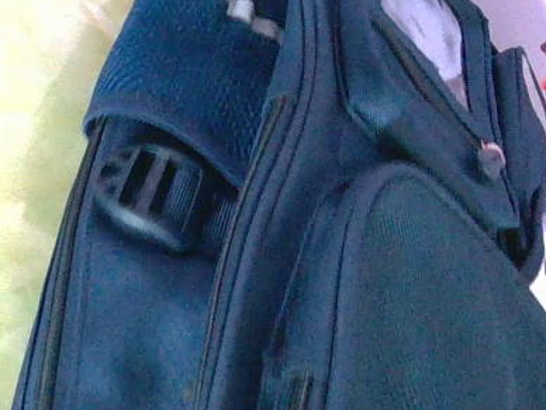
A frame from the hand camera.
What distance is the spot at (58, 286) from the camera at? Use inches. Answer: 6.8 inches
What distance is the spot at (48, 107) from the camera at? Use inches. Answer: 8.6 inches
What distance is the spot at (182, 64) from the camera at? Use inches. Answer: 8.2 inches
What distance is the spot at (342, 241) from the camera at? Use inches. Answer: 6.3 inches
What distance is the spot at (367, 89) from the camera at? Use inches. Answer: 8.1 inches
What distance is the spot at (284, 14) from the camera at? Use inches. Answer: 9.5 inches
